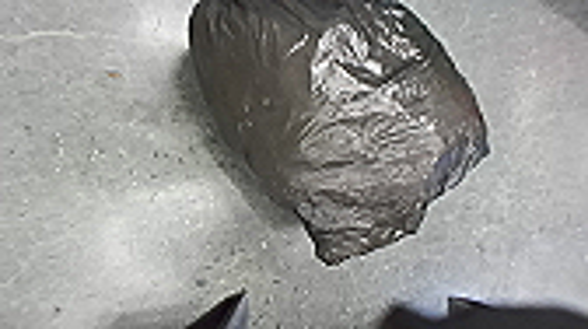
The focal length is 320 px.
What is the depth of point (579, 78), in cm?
90.9
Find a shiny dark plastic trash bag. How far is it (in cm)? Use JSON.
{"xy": [337, 92], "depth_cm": 29.7}
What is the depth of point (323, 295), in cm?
54.3
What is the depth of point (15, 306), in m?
0.363
